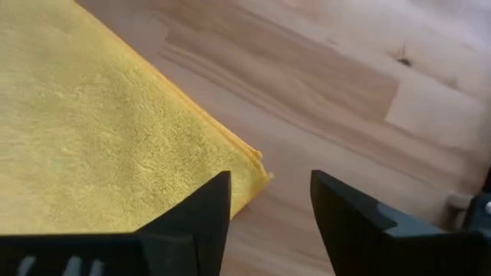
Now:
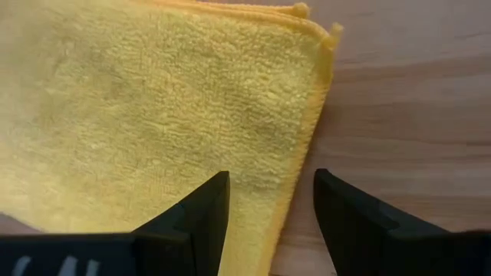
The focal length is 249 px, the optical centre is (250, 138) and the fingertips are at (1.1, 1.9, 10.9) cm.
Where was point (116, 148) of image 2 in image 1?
[85, 161]
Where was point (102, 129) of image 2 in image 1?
[83, 142]
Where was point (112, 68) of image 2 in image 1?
[131, 115]
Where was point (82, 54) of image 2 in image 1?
[112, 92]
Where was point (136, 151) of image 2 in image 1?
[105, 172]
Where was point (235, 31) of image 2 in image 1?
[222, 143]
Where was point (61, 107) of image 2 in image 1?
[60, 110]
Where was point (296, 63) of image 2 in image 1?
[244, 177]
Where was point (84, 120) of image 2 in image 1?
[71, 128]
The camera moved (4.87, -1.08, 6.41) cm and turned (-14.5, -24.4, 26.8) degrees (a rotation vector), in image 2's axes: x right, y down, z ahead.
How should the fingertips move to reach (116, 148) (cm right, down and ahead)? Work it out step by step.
Match in image 1: (85, 161)
Lens distortion: small
Without the rotation = (85, 161) rotated by (14.5, 24.4, -26.8) degrees = (218, 138)
Shift in x = 218 - 116 = 102 px
Pixels from centre = 218 - 250 = -32 px
Depth = (focal length * move right - pixels from centre * move ahead) / shift = (249 * 4.87 - (-32) * 6.41) / 102 = (1212.63 - (-205.12)) / 102 = 1417.75 / 102 = 13.9 cm
Right of the camera = (x - centre x) * depth / focal length = (116 - 250) * 13.9 / 249 = -7.5 cm
Down from the camera = (y - centre y) * depth / focal length = (148 - 138) * 13.9 / 249 = 0.6 cm
From the fingertips = (right, down, depth) - fingertips = (-7.5, 0.6, 13.9) - (1.1, 1.9, 10.9) = (-8.6, -1.3, 3.0) cm
Between the fingers? no
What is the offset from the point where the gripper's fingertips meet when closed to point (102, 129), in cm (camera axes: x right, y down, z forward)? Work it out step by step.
Match in image 1: (83, 142)
Lens distortion: small
Without the rotation = (83, 142) rotated by (14.5, 24.4, -26.8) degrees = (209, 125)
Shift in x = 209 - 102 = 107 px
Pixels from centre = 209 - 250 = -41 px
Depth = (focal length * move right - pixels from centre * move ahead) / shift = (249 * 4.87 - (-41) * 6.41) / 107 = (1212.63 - (-262.81)) / 107 = 1475.44 / 107 = 13.8 cm
Right of the camera = (x - centre x) * depth / focal length = (102 - 250) * 13.8 / 249 = -8.2 cm
Down from the camera = (y - centre y) * depth / focal length = (129 - 138) * 13.8 / 249 = -0.5 cm
From the fingertips = (right, down, depth) - fingertips = (-8.2, -0.5, 13.8) - (1.1, 1.9, 10.9) = (-9.3, -2.4, 2.9) cm
Between the fingers? no
